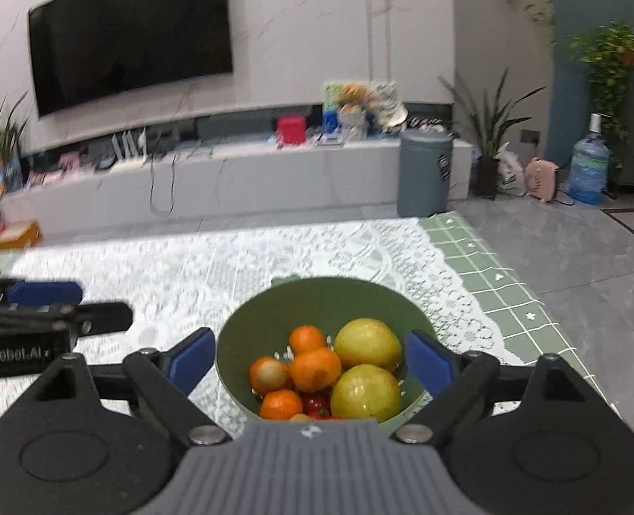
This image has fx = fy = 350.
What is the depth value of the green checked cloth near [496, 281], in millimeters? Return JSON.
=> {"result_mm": 494}
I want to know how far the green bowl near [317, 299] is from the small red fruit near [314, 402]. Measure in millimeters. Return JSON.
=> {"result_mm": 119}
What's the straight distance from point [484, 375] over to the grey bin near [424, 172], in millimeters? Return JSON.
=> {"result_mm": 1514}
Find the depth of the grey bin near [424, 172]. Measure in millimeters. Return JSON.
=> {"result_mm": 1473}
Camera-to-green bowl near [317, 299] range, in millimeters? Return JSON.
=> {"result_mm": 385}
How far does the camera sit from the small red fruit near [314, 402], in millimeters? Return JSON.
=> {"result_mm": 305}
